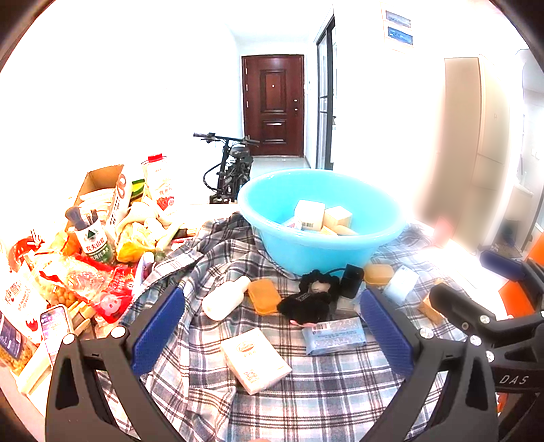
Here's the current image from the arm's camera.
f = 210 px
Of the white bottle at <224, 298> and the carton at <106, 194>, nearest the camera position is the white bottle.
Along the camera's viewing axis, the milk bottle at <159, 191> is 46 cm out.
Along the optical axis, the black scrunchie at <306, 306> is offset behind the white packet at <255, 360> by 4 cm.
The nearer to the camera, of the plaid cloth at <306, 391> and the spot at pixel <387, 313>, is the spot at pixel <387, 313>.
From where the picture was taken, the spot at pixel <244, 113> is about 359 cm away.
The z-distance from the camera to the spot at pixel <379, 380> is 18 cm.
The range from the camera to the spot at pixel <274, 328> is 26 cm.
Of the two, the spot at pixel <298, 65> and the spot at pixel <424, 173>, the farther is the spot at pixel <298, 65>.
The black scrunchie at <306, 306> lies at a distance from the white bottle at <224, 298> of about 11 cm.
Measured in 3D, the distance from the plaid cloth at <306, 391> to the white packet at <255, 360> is 7 cm.
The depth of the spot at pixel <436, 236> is 41 cm.
